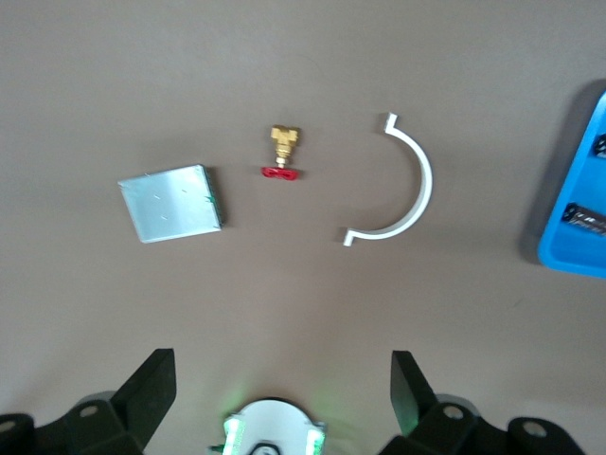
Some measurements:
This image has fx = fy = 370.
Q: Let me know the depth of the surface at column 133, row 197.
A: 53.9 cm
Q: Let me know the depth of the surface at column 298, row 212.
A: 56.6 cm
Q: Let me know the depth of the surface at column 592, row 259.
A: 54.4 cm
